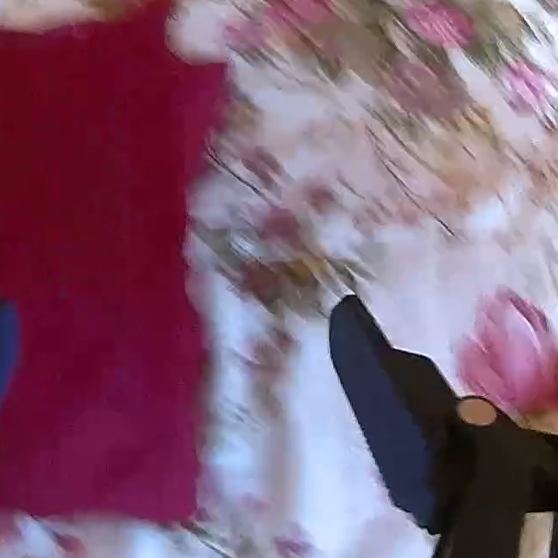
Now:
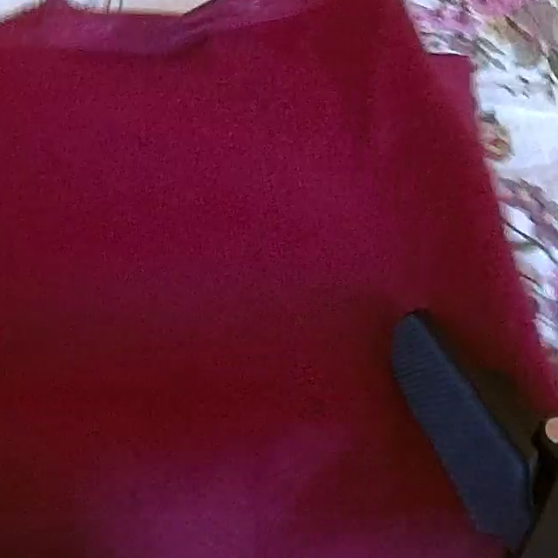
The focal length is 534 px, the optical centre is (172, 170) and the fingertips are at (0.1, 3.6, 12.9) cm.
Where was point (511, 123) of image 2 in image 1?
[267, 108]
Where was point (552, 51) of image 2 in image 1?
[332, 57]
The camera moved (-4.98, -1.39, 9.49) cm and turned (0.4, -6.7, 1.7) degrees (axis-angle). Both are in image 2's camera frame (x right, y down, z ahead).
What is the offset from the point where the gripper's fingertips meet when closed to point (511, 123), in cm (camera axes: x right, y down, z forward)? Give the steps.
Match in image 1: (267, 108)
Lens distortion: too large to triangulate
Depth: about 17.7 cm
Right of the camera: about 13.2 cm
Down from the camera: about -1.8 cm
Offset = (right, down, depth) - fingertips = (13.2, -1.8, 17.7) - (0.1, 3.6, 12.9) = (13.1, -5.4, 4.8) cm
Between the fingers? no
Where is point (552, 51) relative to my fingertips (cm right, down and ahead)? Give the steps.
Match in image 1: (332, 57)
Lens distortion: too large to triangulate
Depth: about 20.2 cm
Right of the camera: about 18.1 cm
Down from the camera: about -5.7 cm
Offset = (right, down, depth) - fingertips = (18.1, -5.7, 20.2) - (0.1, 3.6, 12.9) = (18.0, -9.3, 7.3) cm
Between the fingers? no
